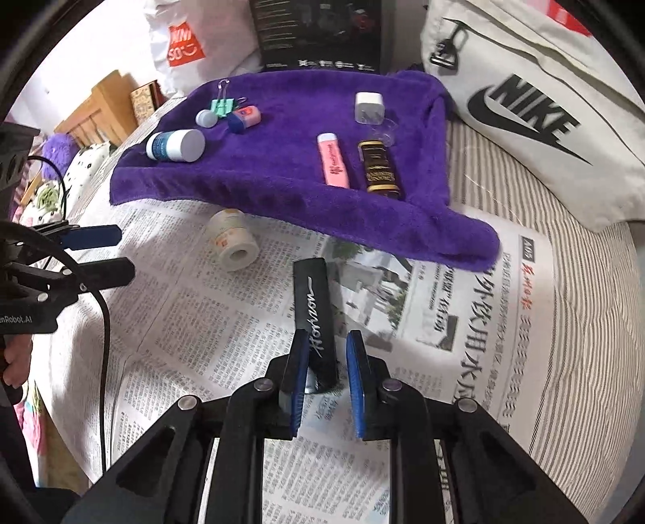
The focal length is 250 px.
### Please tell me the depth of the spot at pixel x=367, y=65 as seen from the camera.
About 27.4 centimetres.

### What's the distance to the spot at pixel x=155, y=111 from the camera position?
About 33.9 centimetres.

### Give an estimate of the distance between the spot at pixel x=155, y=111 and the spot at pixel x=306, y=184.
About 49.1 centimetres.

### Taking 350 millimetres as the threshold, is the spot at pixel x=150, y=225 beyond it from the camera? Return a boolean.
False

